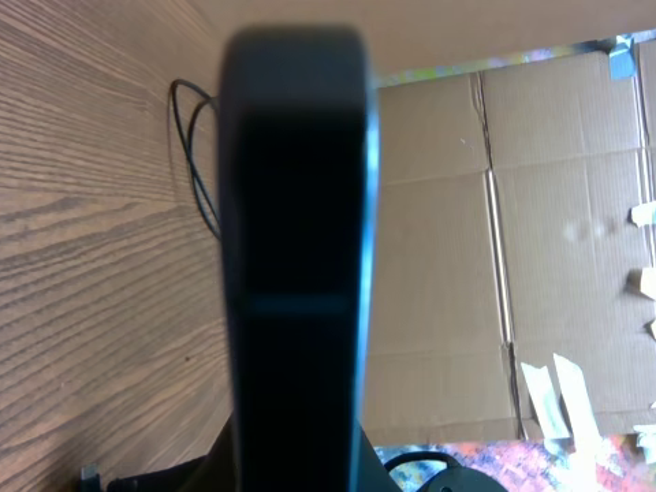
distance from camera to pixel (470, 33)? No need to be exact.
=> 0.79 m.
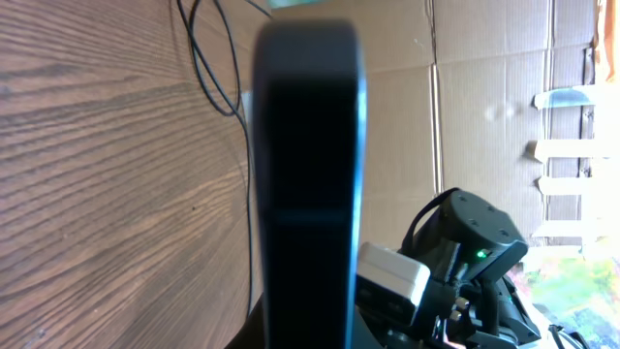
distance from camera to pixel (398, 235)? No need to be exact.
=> 1.02 m.
